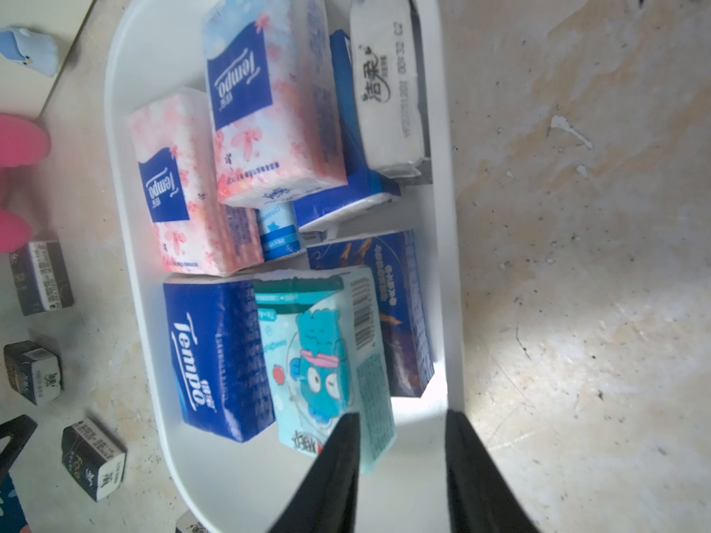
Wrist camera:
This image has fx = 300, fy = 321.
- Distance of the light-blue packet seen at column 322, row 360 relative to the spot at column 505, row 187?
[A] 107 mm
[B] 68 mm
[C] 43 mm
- [A]
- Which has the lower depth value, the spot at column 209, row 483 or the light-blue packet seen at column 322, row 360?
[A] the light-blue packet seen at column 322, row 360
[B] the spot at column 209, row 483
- [A]
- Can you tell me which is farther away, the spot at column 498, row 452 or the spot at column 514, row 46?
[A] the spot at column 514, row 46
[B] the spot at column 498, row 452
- [B]
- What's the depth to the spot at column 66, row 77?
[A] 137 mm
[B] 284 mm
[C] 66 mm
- [B]
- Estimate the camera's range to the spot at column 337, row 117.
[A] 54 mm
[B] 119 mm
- [B]
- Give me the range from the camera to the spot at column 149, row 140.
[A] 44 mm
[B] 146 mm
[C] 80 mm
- [B]
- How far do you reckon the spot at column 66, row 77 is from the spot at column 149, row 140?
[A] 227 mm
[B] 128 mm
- [A]
